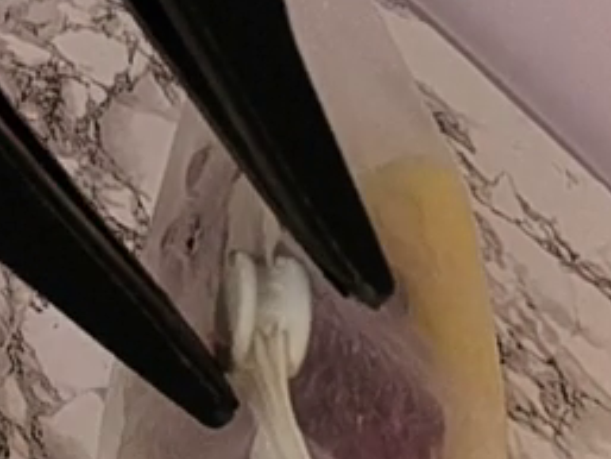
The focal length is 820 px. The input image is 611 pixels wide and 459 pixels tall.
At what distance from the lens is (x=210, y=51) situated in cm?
8.2

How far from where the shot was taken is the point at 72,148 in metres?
0.437

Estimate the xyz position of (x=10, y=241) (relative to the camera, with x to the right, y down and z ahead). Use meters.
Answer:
(-0.031, 0.002, 0.082)

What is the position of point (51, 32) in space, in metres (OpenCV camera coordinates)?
(-0.164, -0.125, 0.498)

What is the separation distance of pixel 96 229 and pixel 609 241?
446mm

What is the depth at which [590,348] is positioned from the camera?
1.383 feet

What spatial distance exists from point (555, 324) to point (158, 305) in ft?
1.218

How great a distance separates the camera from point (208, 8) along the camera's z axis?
0.080m

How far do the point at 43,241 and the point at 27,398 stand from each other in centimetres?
28.2

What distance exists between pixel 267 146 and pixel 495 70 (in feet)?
1.739

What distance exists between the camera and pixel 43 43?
49.0 cm

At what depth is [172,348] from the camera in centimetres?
9.4

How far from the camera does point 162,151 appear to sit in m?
0.452

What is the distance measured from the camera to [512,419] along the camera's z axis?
383mm

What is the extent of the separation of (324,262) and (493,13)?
513 millimetres

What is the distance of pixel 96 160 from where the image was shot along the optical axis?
1.431ft

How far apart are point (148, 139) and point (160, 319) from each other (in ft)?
1.231

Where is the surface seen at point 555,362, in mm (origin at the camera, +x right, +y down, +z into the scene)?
(129, 71, 411)
